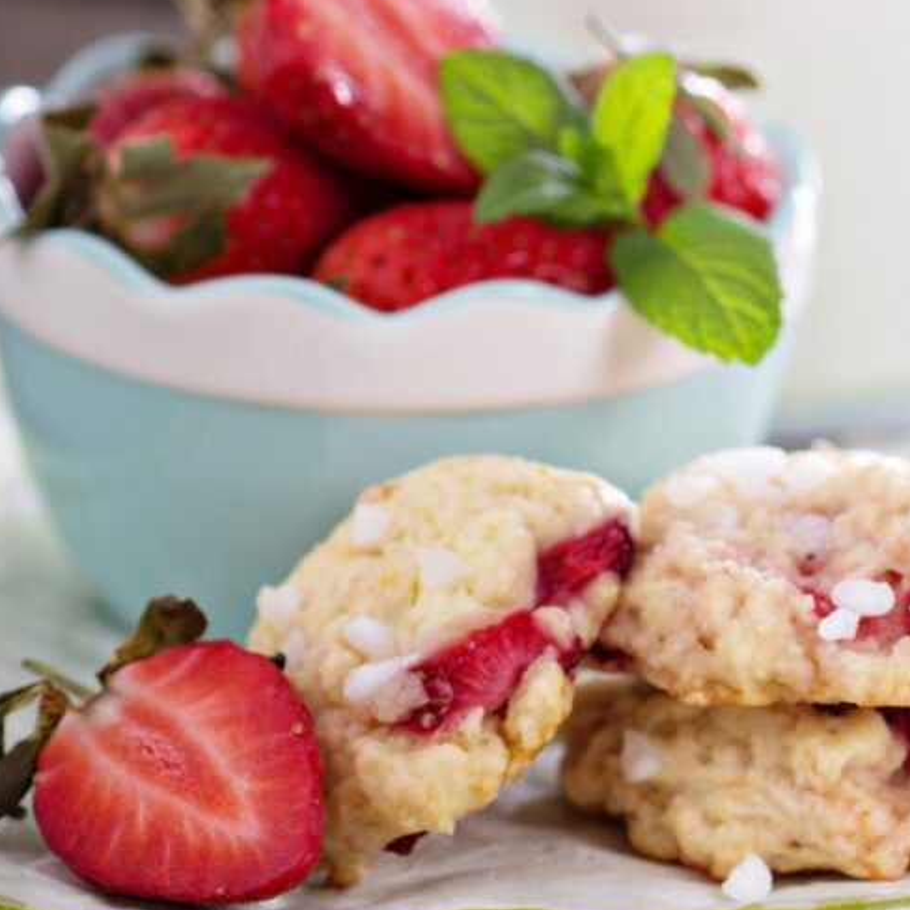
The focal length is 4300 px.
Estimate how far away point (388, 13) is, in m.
0.47
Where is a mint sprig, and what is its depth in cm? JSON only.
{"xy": [610, 191], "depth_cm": 46.2}
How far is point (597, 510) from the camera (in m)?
0.43
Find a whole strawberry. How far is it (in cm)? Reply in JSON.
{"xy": [193, 189], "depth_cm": 46.1}
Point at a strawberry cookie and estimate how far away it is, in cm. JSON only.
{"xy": [845, 774], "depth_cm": 42.7}
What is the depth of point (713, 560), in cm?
42.5
